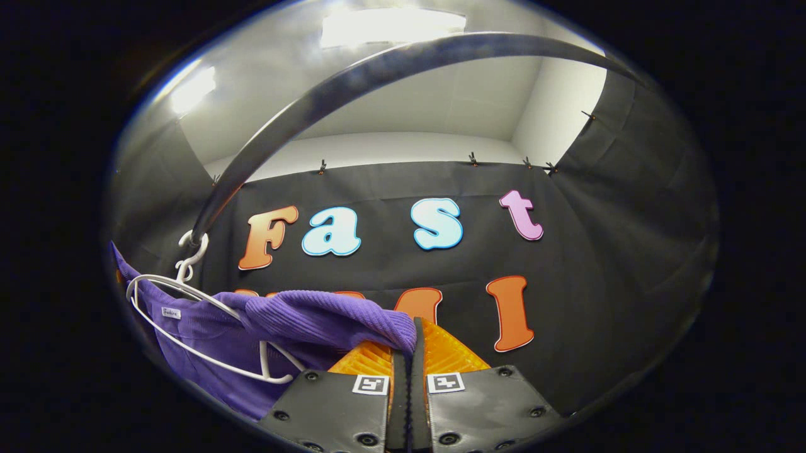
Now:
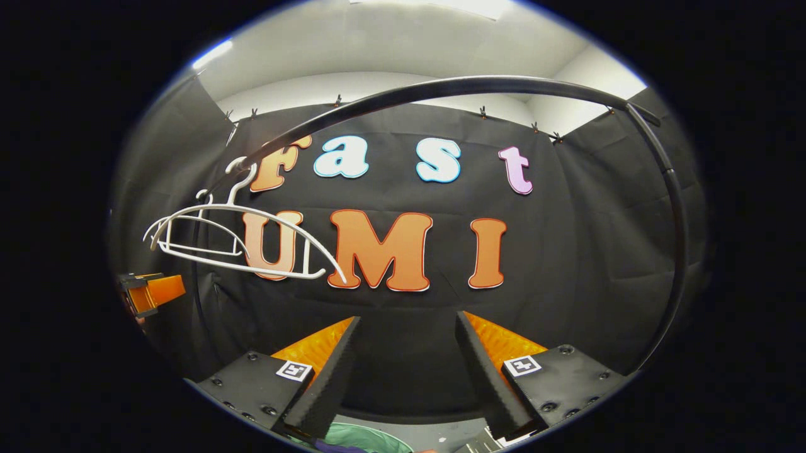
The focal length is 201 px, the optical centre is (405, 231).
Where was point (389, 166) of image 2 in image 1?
[383, 238]
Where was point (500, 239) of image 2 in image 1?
[522, 295]
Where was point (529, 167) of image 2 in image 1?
[534, 208]
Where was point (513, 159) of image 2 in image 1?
[516, 204]
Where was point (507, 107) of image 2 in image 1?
[494, 149]
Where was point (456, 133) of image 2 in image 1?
[451, 189]
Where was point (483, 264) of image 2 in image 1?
[509, 326]
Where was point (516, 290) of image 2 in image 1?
[549, 342]
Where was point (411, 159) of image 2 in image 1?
[407, 227]
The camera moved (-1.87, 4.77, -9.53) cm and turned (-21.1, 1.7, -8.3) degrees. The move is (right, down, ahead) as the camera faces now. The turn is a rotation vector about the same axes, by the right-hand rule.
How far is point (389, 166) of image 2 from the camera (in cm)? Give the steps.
In image 1: (383, 238)
Lens distortion: too large to triangulate
Depth ~ 77.9 cm
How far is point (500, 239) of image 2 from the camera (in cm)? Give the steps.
In image 1: (522, 295)
Lens distortion: too large to triangulate
Depth ~ 74.8 cm
